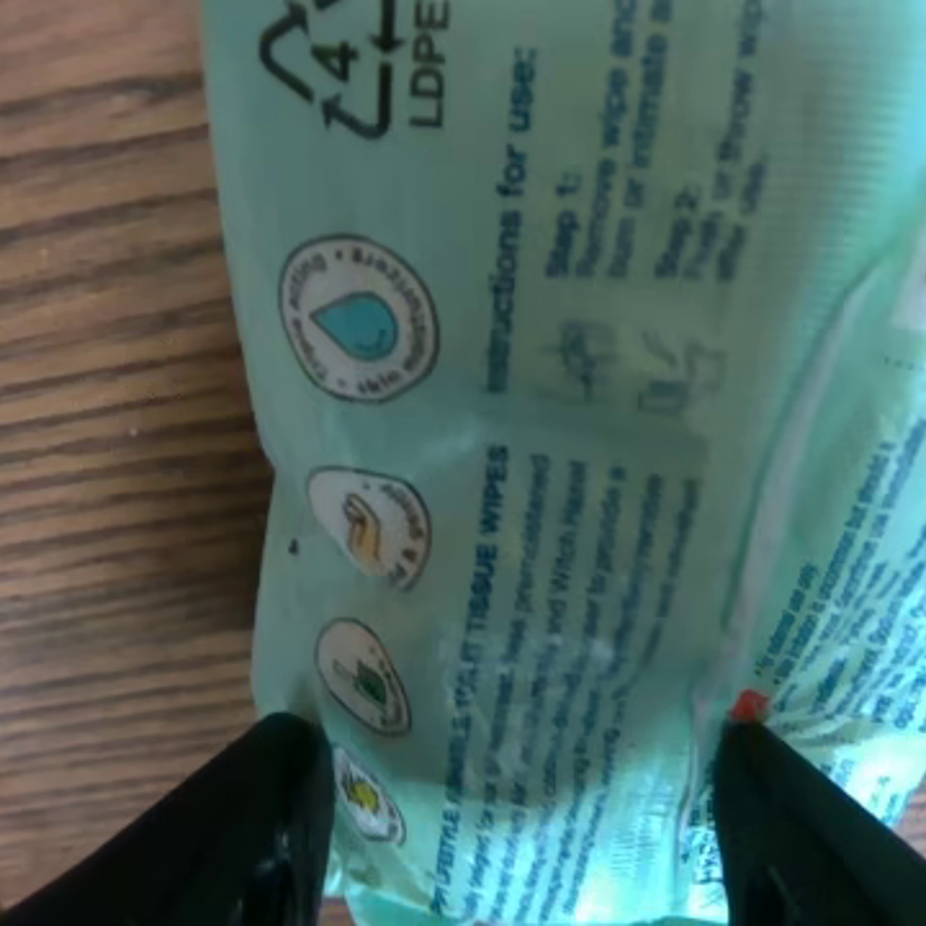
1. My fingers need to get to the teal packet at column 724, row 271. Left or right, up or down, forward or back, by how much each?
1. right 16 millimeters; down 58 millimeters; back 10 millimeters
2. right 16 millimeters; up 58 millimeters; back 10 millimeters
2
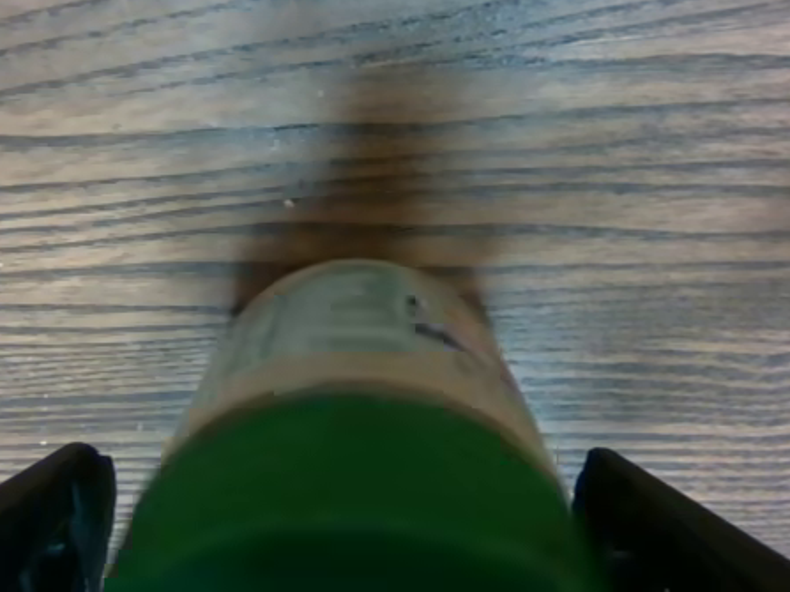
2. My fingers need to get to the green-lidded jar at column 356, row 476. Left or right, up or down, forward or back, by how much each?
1. right 4 millimeters; down 23 millimeters; back 22 millimeters
2. right 4 millimeters; up 23 millimeters; back 22 millimeters
2
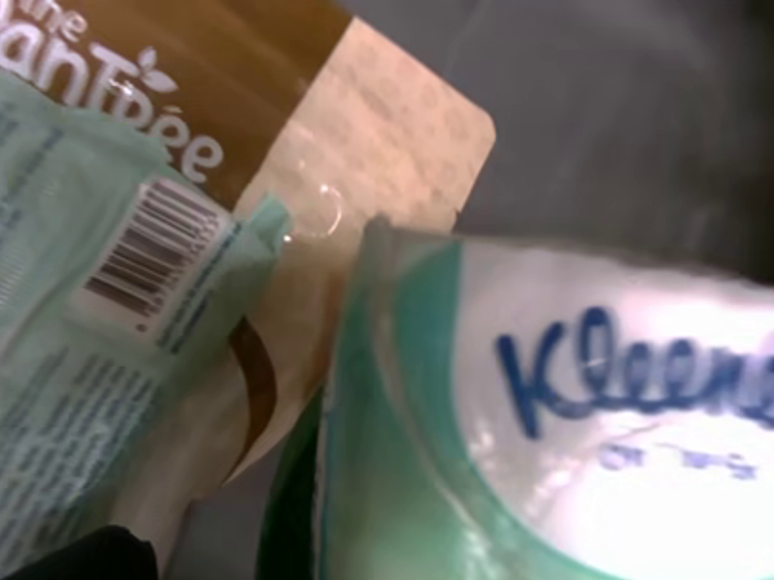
3. My fingers need to get to the teal packet at column 46, row 279. Left or right, up or down, forward or back, by how much each?
1. right 66 millimeters; down 36 millimeters; forward 28 millimeters
2. left 66 millimeters; down 36 millimeters; forward 28 millimeters
3. left 66 millimeters; up 36 millimeters; forward 28 millimeters
4. right 66 millimeters; up 36 millimeters; forward 28 millimeters
3
